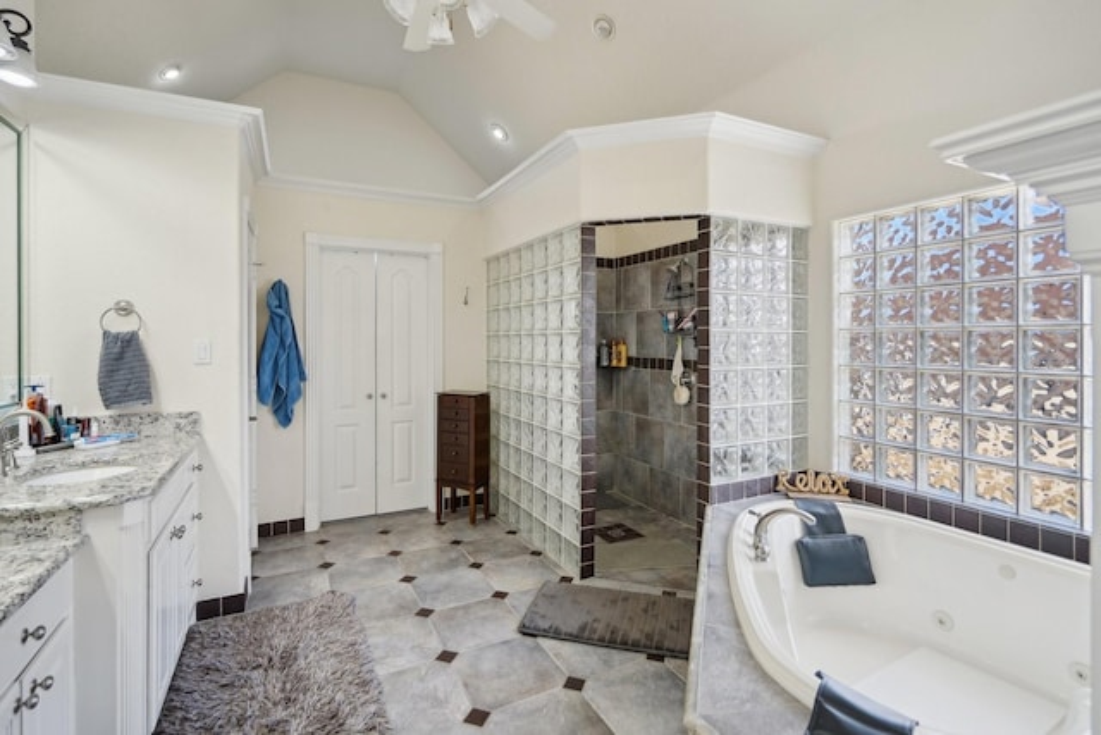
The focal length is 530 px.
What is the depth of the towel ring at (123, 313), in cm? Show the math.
Edges: (98, 321), (144, 321)
Actual size ≈ 21.1 cm
Apparent size = 144 - 98 = 46 px
Distance from the camera = focal length × actual size / apparent size = 530 × 21.1 / 46 = 243.1 cm
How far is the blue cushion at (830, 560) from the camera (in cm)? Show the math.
Edges: (798, 559), (870, 559)
Actual size ≈ 33.0 cm
Apparent size = 870 - 798 = 72 px
Distance from the camera = focal length × actual size / apparent size = 530 × 33.0 / 72 = 242.9 cm
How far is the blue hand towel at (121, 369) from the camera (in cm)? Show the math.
Edges: (125, 330), (125, 408)
Actual size ≈ 35.0 cm
Apparent size = 408 - 330 = 78 px
Distance from the camera = focal length × actual size / apparent size = 530 × 35.0 / 78 = 237.8 cm
